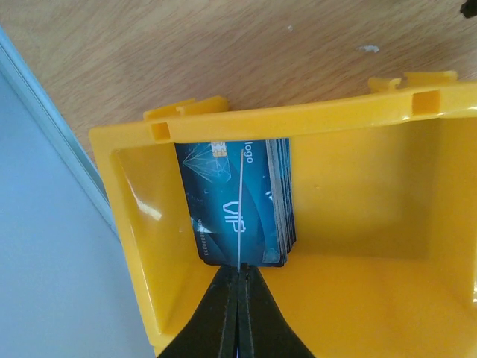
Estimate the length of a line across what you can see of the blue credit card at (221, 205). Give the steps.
True size: about 5.3 cm
Edge pixels: (189, 210), (272, 198)
Size in pixels = sqrt((272 - 189)^2 + (210 - 198)^2) = 84 px
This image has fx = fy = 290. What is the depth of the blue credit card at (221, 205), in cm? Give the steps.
Distance from the camera = focal length * true size / size in pixels = 290 * 5.3 / 84 = 18.3 cm
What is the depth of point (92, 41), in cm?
18.9
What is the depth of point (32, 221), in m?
0.239
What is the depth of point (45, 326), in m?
0.218
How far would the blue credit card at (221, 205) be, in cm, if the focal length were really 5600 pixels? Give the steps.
Distance from the camera = focal length * true size / size in pixels = 5600 * 5.3 / 84 = 353.3 cm
